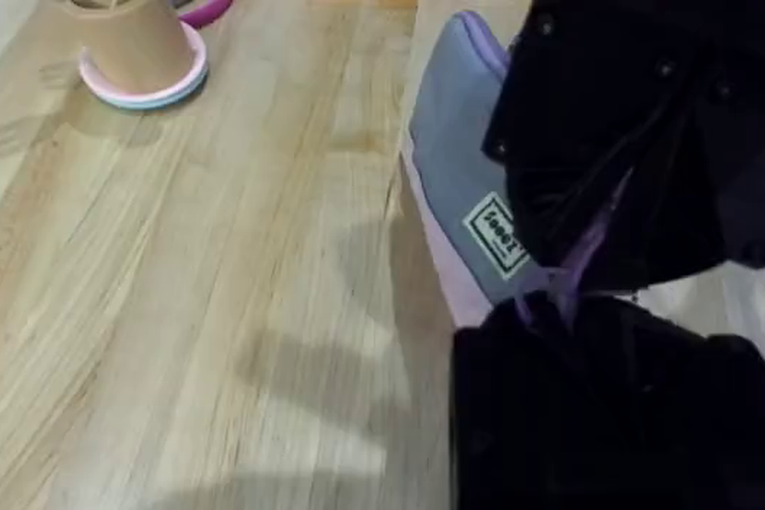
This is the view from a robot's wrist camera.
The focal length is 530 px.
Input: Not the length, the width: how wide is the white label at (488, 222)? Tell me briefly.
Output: I'd say 0.6 inches.
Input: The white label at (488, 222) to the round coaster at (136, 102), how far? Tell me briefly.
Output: Around 10.6 inches.
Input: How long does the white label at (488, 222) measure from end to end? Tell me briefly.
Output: I'd say 1.2 inches.
